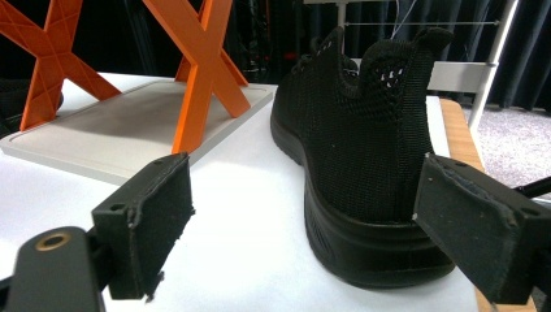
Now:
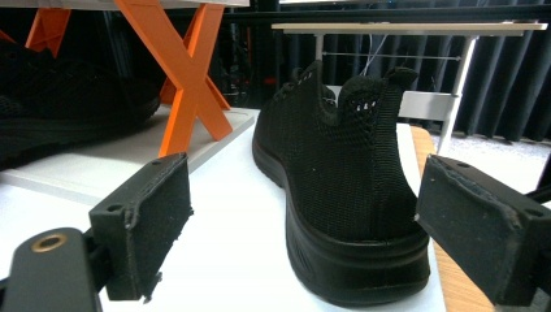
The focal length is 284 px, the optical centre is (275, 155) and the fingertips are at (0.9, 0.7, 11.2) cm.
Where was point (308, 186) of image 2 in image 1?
[328, 164]
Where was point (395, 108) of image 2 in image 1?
[425, 76]
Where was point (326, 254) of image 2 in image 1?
[346, 234]
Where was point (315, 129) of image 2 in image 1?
[334, 103]
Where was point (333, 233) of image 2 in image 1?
[353, 213]
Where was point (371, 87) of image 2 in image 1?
[397, 52]
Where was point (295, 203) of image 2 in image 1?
[314, 181]
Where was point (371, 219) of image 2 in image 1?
[394, 199]
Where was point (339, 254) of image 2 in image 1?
[360, 235]
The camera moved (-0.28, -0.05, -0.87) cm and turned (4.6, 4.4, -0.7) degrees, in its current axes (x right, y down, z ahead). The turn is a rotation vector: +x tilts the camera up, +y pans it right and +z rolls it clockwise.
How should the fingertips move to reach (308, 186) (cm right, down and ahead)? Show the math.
In image 1: (328, 164)
Lens distortion: small
With the camera's turn undone = (328, 164) rotated by (-4.6, -4.4, 0.7) degrees = (306, 187)
Disparity in x = 306 - 308 = -2 px, too small to triangulate
Estimated depth ≈ 17.7 cm
Right of the camera = (x - centre x) × depth / focal length = (308 - 275) × 17.7 / 284 = 2.1 cm
Down from the camera = (y - centre y) × depth / focal length = (186 - 155) × 17.7 / 284 = 1.9 cm
From the fingertips = (right, down, depth) - fingertips = (2.1, 1.9, 17.7) - (0.9, 0.7, 11.2) = (1.2, 1.2, 6.5) cm
Between the fingers? no
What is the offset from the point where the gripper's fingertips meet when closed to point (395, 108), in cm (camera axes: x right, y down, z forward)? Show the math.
In image 1: (425, 76)
Lens distortion: small
With the camera's turn undone = (425, 76) rotated by (-4.6, -4.4, 0.7) degrees = (397, 104)
Disparity in y = 104 - 108 = -4 px, too small to triangulate
Estimated depth ≈ 13.4 cm
Right of the camera = (x - centre x) × depth / focal length = (395 - 275) × 13.4 / 284 = 5.7 cm
Down from the camera = (y - centre y) × depth / focal length = (108 - 155) × 13.4 / 284 = -2.2 cm
From the fingertips = (right, down, depth) - fingertips = (5.7, -2.2, 13.4) - (0.9, 0.7, 11.2) = (4.8, -2.9, 2.2) cm
Between the fingers? no
